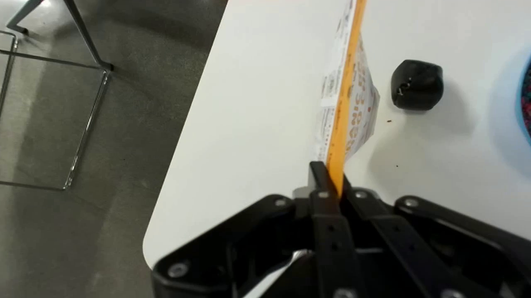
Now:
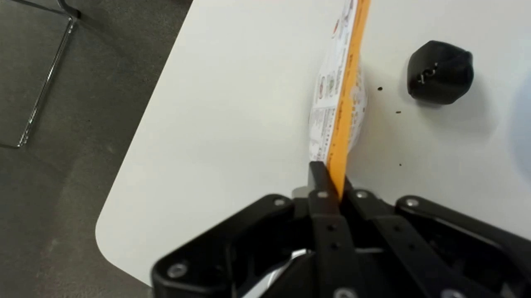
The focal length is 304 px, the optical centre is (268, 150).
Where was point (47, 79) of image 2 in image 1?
[87, 126]
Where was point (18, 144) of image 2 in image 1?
[64, 186]
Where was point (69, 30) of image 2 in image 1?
[104, 82]
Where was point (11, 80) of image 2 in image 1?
[57, 130]
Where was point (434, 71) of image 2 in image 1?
[408, 84]
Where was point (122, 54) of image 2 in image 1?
[150, 97]
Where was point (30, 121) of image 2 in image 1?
[73, 164]
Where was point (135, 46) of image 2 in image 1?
[161, 89]
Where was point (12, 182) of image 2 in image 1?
[59, 222]
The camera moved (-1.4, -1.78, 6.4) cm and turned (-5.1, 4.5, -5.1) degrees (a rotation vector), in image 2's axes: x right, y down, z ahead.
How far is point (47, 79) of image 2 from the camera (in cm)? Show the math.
Match in image 1: (87, 126)
Lens distortion: small
Corrected for the turn = (87, 126) rotated by (5.1, -4.5, 5.1) degrees = (55, 78)
Parallax in x = 55 − 47 = 8 px, too small to triangulate
Depth by eye ≈ 131.0 cm
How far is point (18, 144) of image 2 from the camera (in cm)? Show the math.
Match in image 1: (64, 186)
Lens distortion: small
Corrected for the turn = (64, 186) rotated by (5.1, -4.5, 5.1) degrees = (27, 140)
Parallax in x = 27 − 18 = 9 px, too small to triangulate
Depth by eye ≈ 135.2 cm
